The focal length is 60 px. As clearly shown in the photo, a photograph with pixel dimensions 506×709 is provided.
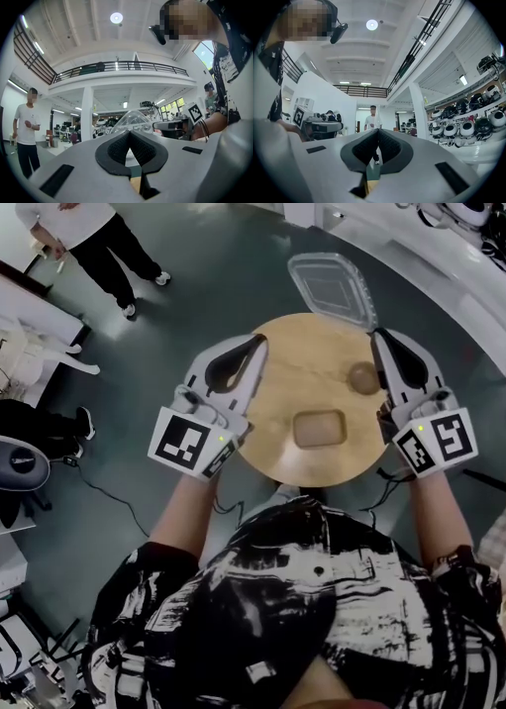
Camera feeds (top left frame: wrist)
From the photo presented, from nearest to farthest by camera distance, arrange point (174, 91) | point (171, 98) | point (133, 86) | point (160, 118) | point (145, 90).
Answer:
point (160, 118) → point (133, 86) → point (145, 90) → point (174, 91) → point (171, 98)

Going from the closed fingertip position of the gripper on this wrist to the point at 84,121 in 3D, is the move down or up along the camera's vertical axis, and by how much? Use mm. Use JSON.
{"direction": "down", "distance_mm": 495}

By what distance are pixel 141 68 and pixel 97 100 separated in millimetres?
3076

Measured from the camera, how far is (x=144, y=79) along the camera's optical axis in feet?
6.645

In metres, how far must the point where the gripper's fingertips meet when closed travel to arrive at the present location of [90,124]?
1.836

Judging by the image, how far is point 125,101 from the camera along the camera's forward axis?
414.1cm

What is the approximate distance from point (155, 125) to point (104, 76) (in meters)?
2.071

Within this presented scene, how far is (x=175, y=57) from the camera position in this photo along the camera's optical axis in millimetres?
3248

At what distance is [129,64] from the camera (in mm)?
2459

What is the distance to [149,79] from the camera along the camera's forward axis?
2049 millimetres

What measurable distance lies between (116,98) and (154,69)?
8.477 feet

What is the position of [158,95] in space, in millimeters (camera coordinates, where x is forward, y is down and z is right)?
(3925, -397, 2158)

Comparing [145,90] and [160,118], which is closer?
[160,118]

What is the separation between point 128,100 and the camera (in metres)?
4.070

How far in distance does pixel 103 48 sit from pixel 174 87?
16.718 feet

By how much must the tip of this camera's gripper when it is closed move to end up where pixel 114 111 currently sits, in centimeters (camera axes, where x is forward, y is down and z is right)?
(157.0, 25.2, -39.8)

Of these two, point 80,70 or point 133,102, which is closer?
point 80,70

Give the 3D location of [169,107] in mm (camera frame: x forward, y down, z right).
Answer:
(5871, 694, 4604)

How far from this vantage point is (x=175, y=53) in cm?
351.8

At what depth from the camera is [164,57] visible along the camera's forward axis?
135.35 inches

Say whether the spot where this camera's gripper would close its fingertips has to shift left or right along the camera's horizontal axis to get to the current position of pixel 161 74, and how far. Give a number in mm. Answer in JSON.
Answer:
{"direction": "right", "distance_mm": 1378}

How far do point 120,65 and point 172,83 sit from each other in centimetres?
246.8

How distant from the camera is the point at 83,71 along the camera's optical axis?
7.195 feet

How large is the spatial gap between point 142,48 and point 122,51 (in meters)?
1.372

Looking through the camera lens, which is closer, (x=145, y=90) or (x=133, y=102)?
(x=145, y=90)

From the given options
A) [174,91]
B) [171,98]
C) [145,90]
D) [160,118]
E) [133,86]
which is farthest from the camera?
[171,98]

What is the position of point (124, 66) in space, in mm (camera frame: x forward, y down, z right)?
(2478, -1582, -148)
